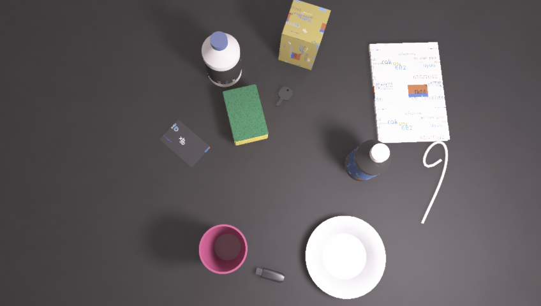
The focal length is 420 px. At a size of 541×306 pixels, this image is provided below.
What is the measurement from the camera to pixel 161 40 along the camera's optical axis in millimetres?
861

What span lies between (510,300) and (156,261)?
66.6 cm

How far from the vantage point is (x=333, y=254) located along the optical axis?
788mm

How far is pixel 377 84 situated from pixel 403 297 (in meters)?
0.415

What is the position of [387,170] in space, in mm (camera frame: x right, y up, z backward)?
(231, -35, -826)

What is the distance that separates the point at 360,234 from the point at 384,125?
221 mm

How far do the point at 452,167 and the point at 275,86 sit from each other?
0.387 meters

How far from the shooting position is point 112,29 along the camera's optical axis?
0.861m

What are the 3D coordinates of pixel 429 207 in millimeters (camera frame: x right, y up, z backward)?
(308, -105, -810)

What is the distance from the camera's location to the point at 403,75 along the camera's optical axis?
85.4 centimetres

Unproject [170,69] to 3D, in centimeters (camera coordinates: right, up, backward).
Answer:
(-20.2, 16.9, -84.9)

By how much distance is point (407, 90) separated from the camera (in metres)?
0.848

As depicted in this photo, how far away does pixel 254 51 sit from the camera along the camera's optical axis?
863 mm

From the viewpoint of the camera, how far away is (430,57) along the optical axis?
0.864 meters

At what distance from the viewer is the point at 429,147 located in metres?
0.833

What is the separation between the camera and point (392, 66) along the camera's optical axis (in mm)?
857

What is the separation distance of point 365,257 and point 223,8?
1.897 feet

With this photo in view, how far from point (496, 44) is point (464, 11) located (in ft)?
0.317
